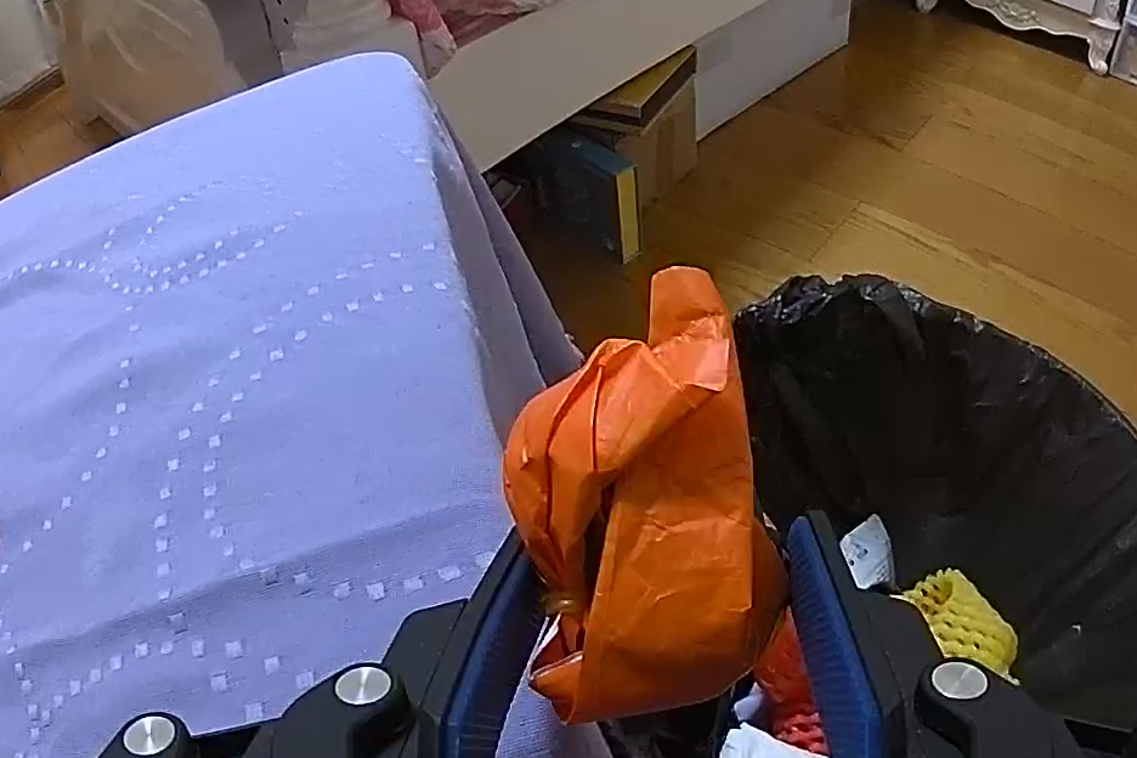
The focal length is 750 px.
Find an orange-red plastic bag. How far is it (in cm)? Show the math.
Pixel: (645, 426)
Endpoints: (601, 345), (673, 706)
Size in pixels = √((673 - 601)² + (706 - 345)²) = 368 px
Physical size ≈ 5.2 cm
Depth = focal length · physical size / size in pixels = 750 · 5.2 / 368 = 10.6 cm
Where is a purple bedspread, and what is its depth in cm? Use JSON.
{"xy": [227, 372], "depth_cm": 17.4}
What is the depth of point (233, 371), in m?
0.174
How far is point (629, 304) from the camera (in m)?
1.033
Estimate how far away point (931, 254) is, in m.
1.091
